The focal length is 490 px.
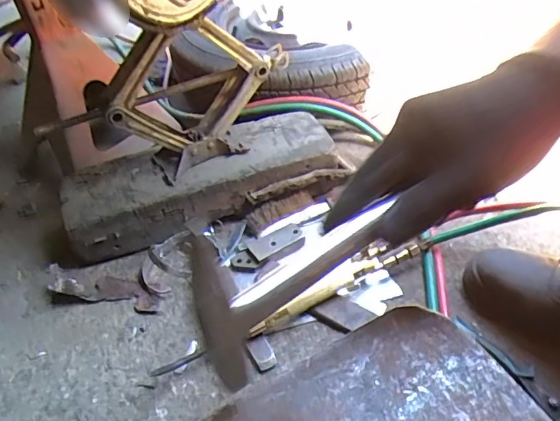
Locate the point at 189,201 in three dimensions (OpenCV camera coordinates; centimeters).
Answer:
(-13.5, -1.4, 73.0)

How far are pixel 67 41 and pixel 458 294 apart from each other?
70.3cm

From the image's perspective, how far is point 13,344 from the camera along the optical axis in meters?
0.659

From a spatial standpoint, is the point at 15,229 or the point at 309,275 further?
the point at 15,229

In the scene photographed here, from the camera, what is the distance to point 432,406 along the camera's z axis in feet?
1.011

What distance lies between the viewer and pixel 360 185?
31.8 cm

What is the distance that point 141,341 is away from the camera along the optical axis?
0.648 meters

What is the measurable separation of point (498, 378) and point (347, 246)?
133 millimetres

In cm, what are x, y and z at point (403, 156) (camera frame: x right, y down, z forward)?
(7.9, -3.4, 31.1)

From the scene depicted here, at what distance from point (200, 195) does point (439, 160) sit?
47.7 cm

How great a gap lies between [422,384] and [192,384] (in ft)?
1.184

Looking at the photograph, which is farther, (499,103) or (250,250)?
(250,250)

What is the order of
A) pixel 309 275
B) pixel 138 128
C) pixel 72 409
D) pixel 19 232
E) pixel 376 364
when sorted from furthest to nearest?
pixel 19 232 → pixel 138 128 → pixel 72 409 → pixel 376 364 → pixel 309 275

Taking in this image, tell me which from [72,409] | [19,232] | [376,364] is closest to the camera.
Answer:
[376,364]

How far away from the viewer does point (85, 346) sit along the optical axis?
0.647 m

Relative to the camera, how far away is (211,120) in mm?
755

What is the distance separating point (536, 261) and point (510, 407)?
0.353m

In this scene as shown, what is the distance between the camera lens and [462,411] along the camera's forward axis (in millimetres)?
304

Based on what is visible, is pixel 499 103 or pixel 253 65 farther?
pixel 253 65

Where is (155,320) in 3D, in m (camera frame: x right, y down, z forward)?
(-0.171, 0.150, 0.668)

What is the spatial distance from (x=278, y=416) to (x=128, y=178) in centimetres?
51.3

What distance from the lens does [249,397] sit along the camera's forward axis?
31.9 cm

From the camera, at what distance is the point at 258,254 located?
717mm
